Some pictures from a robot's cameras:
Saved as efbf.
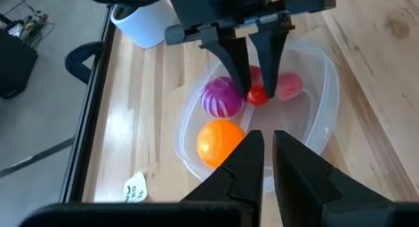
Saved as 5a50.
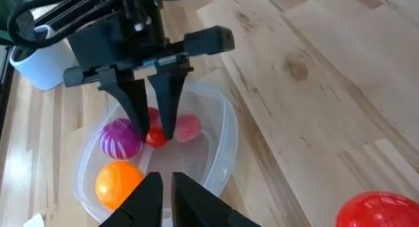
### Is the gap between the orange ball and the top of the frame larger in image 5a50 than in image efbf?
yes

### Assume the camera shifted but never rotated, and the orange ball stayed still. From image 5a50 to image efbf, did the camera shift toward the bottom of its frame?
yes

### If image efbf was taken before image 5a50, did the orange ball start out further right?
yes

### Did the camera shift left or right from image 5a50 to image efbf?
left

